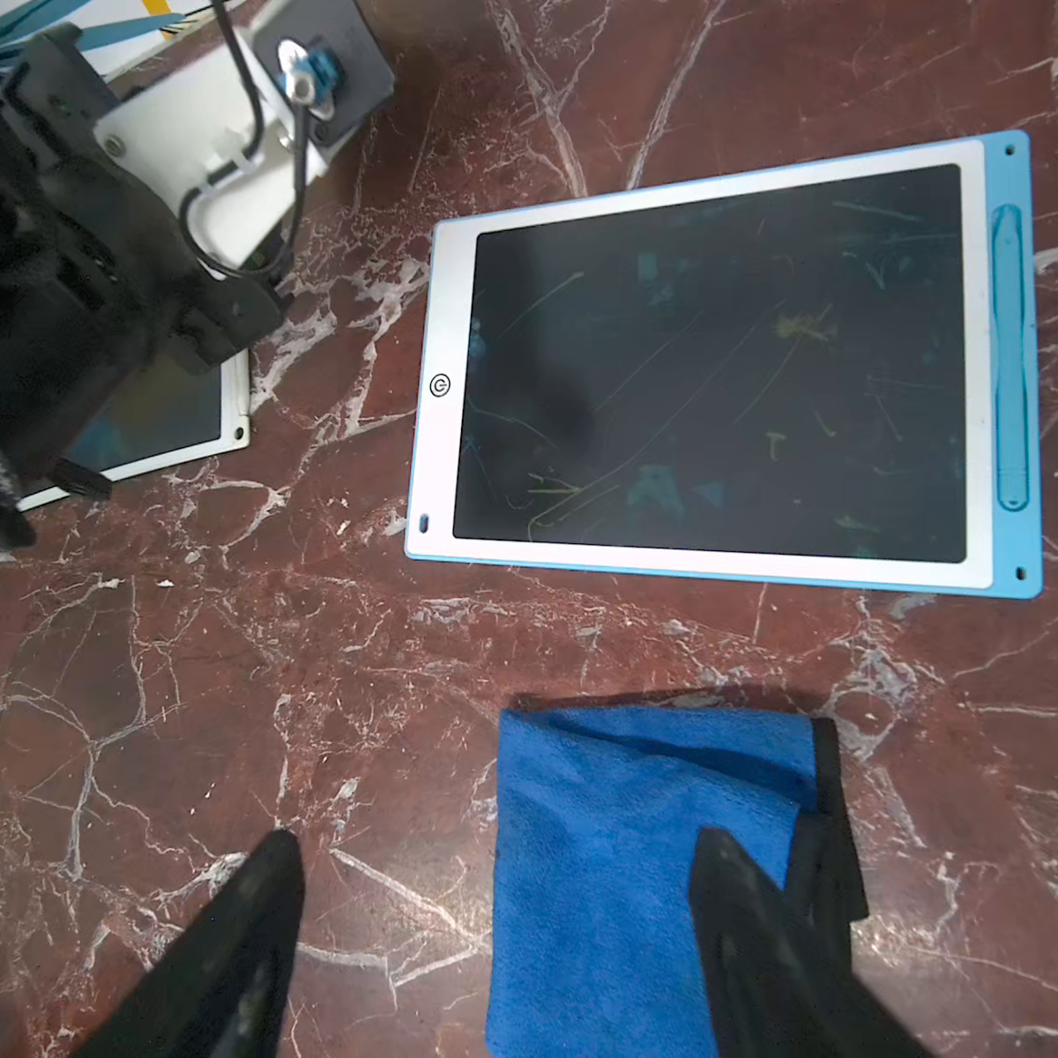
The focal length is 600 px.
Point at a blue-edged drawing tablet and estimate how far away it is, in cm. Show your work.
Position in the image: (727, 380)
Edge pixels: (724, 177), (724, 577)
Size in pixels = 577 − 177 = 400 px
True size ≈ 18.9 cm
Depth = focal length × true size / size in pixels = 600 × 18.9 / 400 = 28.4 cm
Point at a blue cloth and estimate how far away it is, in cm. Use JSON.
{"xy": [615, 784], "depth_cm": 26.4}
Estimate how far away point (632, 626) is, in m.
0.292
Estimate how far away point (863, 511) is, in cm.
26.1
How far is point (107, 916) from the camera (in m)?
0.383
